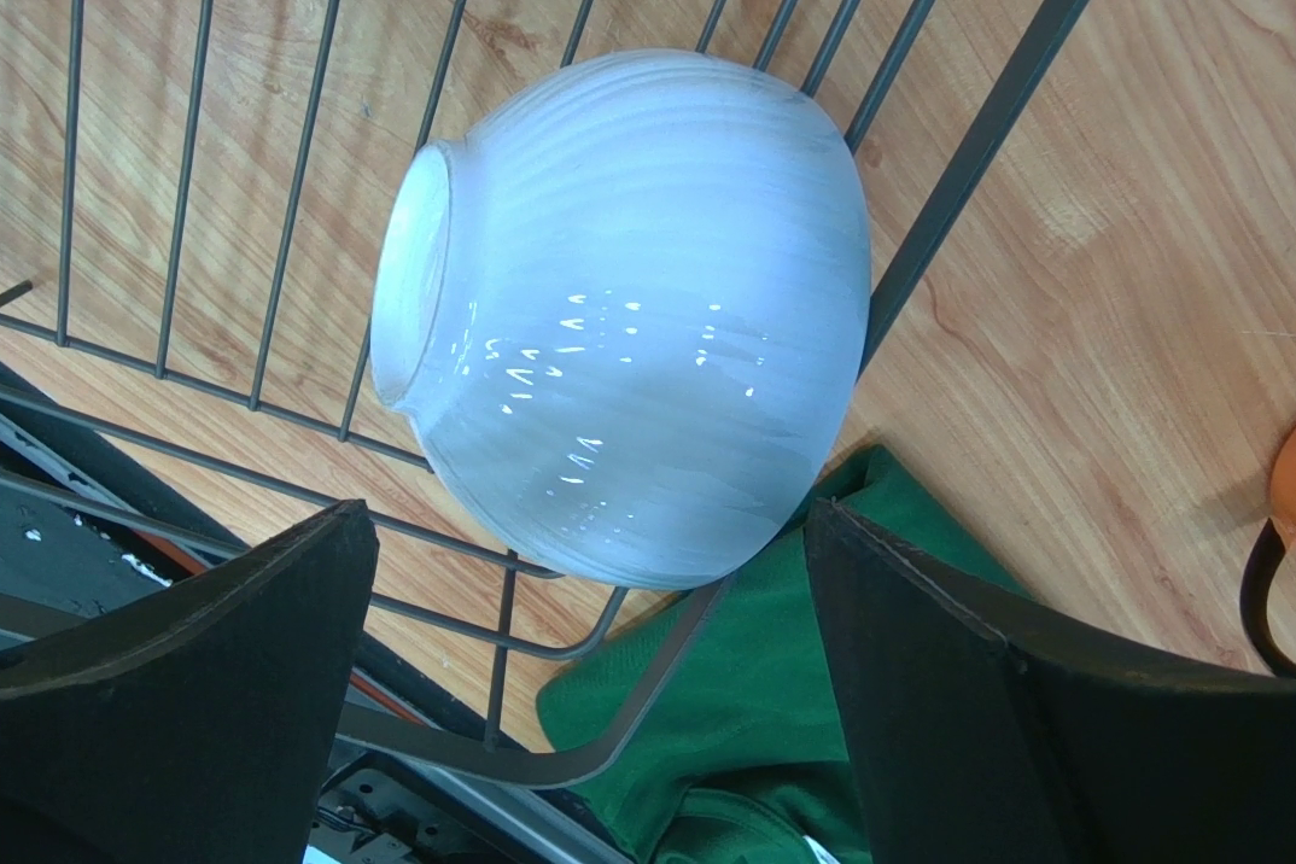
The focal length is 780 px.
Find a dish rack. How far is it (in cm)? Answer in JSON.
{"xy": [377, 729], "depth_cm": 18.8}
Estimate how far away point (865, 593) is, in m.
0.113
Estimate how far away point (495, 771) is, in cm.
18.8
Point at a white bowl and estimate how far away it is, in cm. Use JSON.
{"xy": [624, 276], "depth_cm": 12.5}
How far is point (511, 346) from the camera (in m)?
0.131
